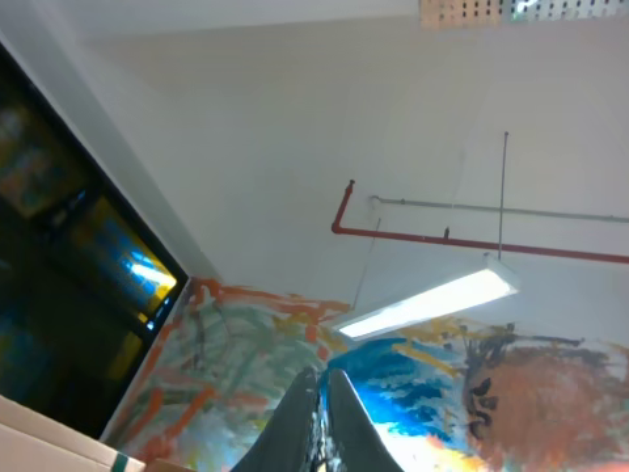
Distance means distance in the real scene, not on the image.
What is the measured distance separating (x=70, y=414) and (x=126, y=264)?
0.973m

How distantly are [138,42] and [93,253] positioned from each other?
1.390 m

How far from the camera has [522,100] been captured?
1697 millimetres

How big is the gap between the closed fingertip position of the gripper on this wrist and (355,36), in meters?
1.773

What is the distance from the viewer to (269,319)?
2.936m

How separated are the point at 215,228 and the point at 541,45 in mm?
2085

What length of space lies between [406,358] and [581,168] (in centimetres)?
137.2

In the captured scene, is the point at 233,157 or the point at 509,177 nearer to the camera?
the point at 509,177

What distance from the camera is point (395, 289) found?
2609 mm

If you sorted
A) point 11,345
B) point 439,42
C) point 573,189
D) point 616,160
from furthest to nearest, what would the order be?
point 11,345 → point 573,189 → point 616,160 → point 439,42

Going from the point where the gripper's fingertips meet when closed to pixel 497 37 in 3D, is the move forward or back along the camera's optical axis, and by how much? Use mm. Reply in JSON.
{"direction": "forward", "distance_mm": 1438}

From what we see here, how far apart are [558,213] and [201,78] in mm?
1853

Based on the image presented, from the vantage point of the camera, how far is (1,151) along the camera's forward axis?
216.8 cm

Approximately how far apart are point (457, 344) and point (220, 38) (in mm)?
2027

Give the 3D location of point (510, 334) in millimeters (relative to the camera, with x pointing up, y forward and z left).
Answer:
(-568, 2395, -1125)

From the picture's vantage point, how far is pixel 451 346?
96.89 inches

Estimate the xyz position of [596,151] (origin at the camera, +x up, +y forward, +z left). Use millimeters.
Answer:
(364, 1780, -1217)

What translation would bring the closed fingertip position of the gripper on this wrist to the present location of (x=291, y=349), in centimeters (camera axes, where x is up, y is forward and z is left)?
(-69.6, 264.6, 14.8)

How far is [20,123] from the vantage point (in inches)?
87.64

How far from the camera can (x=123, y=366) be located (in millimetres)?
2955

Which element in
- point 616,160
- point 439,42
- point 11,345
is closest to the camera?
point 439,42

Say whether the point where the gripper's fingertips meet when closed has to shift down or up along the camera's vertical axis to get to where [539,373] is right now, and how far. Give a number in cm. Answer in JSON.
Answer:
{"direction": "down", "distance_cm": 70.0}

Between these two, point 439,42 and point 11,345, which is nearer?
point 439,42

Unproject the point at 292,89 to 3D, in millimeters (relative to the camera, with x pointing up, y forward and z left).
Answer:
(655, 1909, 96)

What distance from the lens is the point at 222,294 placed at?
3.200 meters

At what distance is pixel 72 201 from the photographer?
2.529 meters

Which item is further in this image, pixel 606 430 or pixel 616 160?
pixel 606 430
